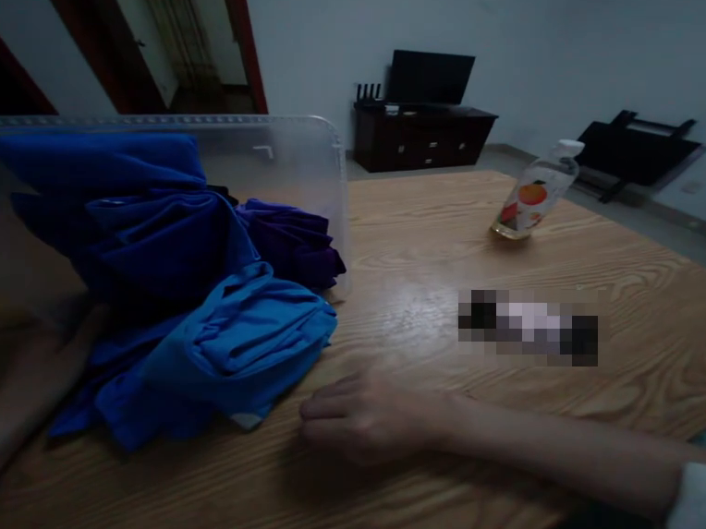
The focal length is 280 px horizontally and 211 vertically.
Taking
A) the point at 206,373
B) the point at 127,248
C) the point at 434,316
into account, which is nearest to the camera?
the point at 206,373

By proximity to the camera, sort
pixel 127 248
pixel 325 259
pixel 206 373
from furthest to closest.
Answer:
1. pixel 325 259
2. pixel 127 248
3. pixel 206 373

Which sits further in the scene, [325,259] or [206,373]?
[325,259]

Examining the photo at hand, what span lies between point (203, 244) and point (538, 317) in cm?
41.5

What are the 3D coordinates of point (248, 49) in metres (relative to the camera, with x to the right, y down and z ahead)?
(-0.704, -1.933, 1.844)

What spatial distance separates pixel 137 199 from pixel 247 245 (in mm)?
107

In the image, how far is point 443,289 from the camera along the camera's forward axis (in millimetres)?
443

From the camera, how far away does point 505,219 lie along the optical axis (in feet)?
1.744

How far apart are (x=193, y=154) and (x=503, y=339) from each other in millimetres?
461

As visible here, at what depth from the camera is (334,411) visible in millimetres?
241

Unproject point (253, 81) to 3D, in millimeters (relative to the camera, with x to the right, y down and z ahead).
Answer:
(-717, -1755, 1985)

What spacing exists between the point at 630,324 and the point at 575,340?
12.9cm

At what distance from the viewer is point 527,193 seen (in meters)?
0.466

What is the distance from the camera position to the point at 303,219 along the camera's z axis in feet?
1.208

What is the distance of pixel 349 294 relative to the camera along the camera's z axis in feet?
1.404

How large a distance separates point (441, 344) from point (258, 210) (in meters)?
0.324

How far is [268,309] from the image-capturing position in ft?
0.975

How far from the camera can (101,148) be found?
24.5 centimetres

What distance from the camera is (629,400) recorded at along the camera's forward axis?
315 mm

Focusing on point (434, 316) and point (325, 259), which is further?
point (434, 316)

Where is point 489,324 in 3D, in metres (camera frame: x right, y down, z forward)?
(0.184, 0.107, 0.375)

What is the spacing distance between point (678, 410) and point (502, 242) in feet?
1.210
